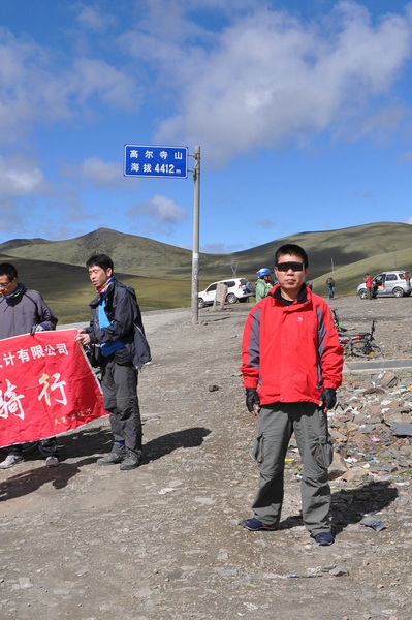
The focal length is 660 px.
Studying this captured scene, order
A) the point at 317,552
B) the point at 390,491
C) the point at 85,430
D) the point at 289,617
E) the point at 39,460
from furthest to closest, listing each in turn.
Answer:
1. the point at 85,430
2. the point at 39,460
3. the point at 390,491
4. the point at 317,552
5. the point at 289,617

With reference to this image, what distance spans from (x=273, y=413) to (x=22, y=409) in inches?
121

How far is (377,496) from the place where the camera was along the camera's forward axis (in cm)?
565

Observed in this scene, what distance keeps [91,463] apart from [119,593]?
307cm

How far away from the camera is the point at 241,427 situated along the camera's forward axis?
27.2 ft

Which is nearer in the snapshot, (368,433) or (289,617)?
(289,617)

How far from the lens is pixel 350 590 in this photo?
394 cm

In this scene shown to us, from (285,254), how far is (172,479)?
8.70 feet

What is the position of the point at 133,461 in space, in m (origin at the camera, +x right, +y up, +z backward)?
(-0.73, -1.52, -6.61)

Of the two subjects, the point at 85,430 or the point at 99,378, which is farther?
the point at 85,430

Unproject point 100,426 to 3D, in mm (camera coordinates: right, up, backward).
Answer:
(-1422, -1568, -8859)

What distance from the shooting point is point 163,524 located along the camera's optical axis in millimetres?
5059

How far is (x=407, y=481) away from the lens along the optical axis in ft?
19.7

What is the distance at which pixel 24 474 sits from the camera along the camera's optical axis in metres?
6.69

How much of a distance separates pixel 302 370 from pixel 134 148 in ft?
62.2

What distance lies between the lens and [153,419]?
356 inches

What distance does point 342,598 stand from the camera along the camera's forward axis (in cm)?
383

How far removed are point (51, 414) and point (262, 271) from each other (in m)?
7.91

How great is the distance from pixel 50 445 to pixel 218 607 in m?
3.71

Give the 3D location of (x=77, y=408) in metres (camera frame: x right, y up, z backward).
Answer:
(-1.31, -1.01, -6.73)

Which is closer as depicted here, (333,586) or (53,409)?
(333,586)

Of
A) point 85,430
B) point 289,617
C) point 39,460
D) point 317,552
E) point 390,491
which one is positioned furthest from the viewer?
point 85,430

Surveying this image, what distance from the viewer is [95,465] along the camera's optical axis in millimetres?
6848
